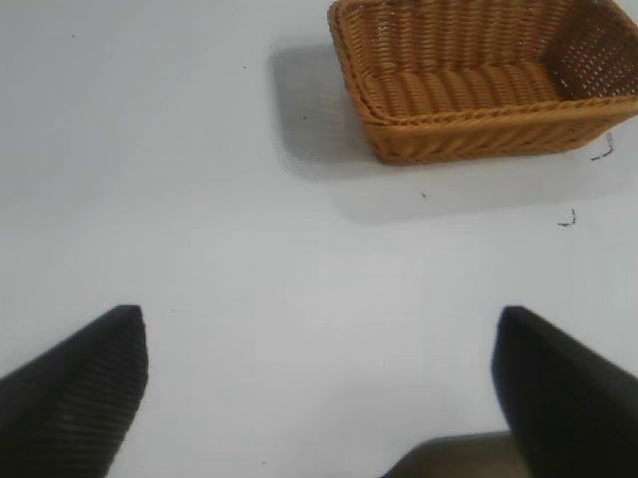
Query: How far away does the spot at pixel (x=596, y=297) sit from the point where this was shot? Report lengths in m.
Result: 0.372 m
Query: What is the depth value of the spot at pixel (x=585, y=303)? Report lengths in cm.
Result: 36.9 cm
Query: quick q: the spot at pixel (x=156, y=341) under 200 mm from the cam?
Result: Nope
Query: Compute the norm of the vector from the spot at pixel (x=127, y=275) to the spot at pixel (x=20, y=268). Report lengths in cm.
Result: 7.8 cm
